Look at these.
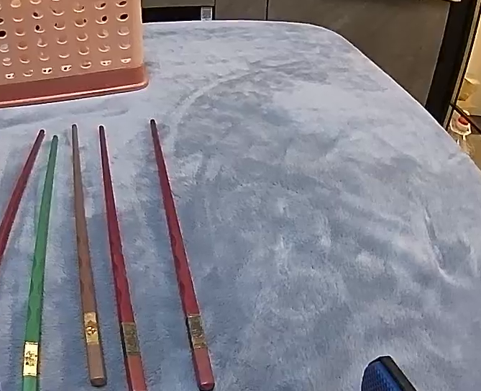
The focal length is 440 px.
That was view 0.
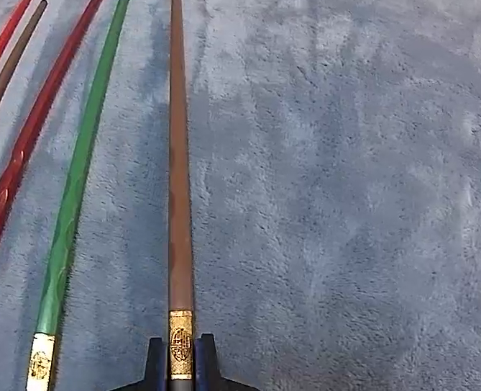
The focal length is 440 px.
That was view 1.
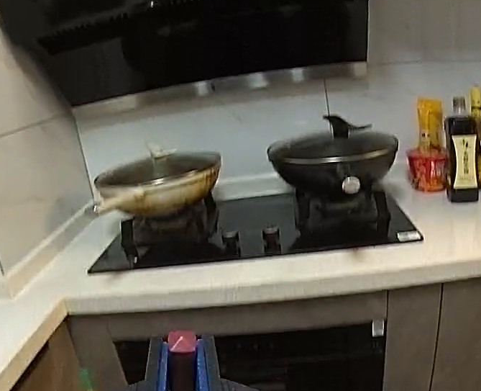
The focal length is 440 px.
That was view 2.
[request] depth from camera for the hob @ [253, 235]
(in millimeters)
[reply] Relative to the camera, the hob @ [253, 235] sits at a depth of 1072 millimeters.
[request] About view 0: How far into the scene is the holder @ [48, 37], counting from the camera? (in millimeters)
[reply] As far as I can tell, the holder @ [48, 37] is 363 millimeters from the camera.
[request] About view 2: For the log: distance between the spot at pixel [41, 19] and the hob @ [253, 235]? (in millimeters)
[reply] Straight-line distance, the spot at pixel [41, 19] to the hob @ [253, 235]: 746 millimeters.
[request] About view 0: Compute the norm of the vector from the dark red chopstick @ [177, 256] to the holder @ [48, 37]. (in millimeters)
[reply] The holder @ [48, 37] lies at a distance from the dark red chopstick @ [177, 256] of about 256 millimeters.
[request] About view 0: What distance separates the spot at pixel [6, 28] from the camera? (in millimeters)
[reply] From the lens, the spot at pixel [6, 28] is about 347 millimeters away.
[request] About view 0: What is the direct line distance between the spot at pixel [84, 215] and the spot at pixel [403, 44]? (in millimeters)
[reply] The estimated distance from the spot at pixel [403, 44] to the spot at pixel [84, 215] is 1065 millimeters.
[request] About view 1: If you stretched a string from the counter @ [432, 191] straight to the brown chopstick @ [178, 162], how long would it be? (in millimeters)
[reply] The distance of the counter @ [432, 191] from the brown chopstick @ [178, 162] is about 91 millimeters.
